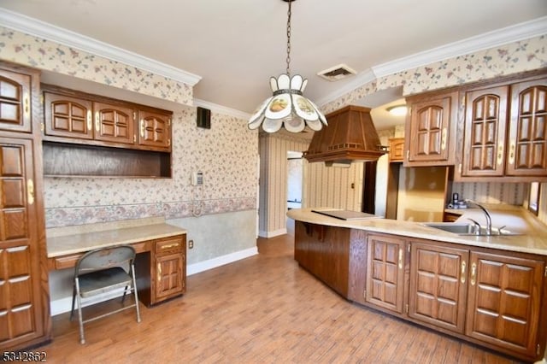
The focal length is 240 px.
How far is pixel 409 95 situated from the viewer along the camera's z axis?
2480mm

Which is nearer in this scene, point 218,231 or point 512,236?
point 512,236

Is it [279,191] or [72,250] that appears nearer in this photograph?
[72,250]

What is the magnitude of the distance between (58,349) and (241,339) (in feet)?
4.91

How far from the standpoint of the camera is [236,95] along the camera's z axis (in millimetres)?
3436

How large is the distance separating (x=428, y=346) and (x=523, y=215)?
8.36 ft

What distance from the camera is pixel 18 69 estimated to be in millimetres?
1852

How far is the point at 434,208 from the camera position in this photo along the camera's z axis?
435cm

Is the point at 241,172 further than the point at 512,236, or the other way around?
the point at 241,172

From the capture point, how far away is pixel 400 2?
165 centimetres

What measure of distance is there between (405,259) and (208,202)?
278 cm

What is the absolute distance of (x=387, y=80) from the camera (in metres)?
2.57

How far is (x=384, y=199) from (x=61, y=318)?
511 centimetres

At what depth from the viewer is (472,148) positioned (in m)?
2.24

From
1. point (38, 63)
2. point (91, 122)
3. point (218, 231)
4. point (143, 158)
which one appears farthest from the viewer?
point (218, 231)

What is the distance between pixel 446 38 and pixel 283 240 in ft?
14.5

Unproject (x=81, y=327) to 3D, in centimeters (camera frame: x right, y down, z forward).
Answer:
(-163, 124, 204)

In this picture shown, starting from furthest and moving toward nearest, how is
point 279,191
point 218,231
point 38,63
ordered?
point 279,191, point 218,231, point 38,63

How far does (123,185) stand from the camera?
2924 mm

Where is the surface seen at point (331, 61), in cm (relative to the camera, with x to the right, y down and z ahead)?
(59, -123, 245)

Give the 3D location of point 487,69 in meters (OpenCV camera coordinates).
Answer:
(1.85, -0.97, 2.08)

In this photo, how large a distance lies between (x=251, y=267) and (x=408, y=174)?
348 centimetres

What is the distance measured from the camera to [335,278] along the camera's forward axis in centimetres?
294
